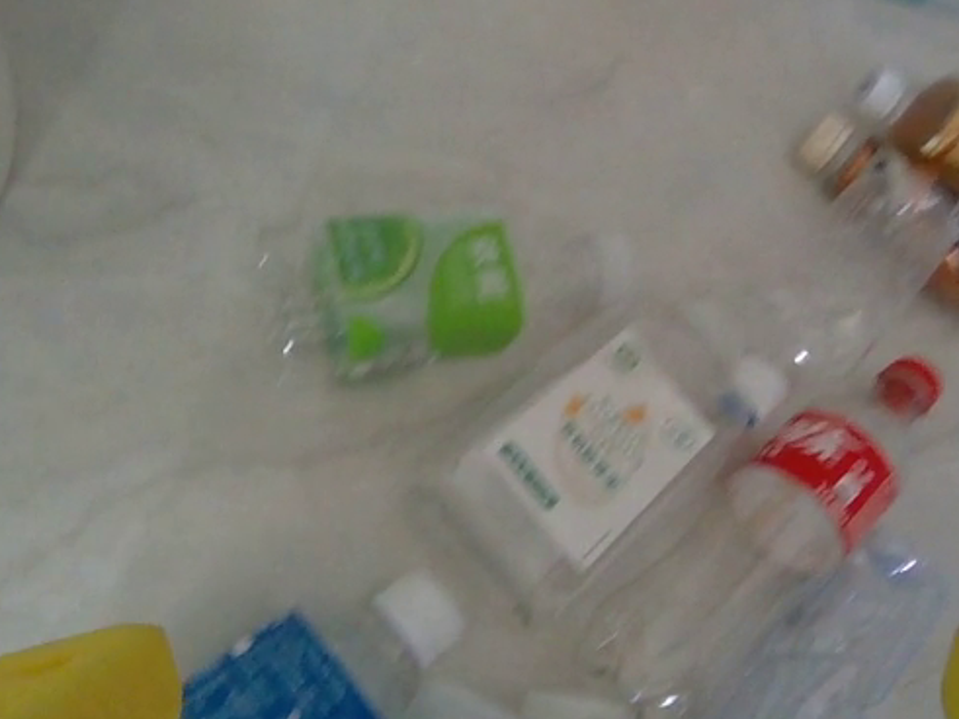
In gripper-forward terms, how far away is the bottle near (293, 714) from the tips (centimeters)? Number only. 9.4
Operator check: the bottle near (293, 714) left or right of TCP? left
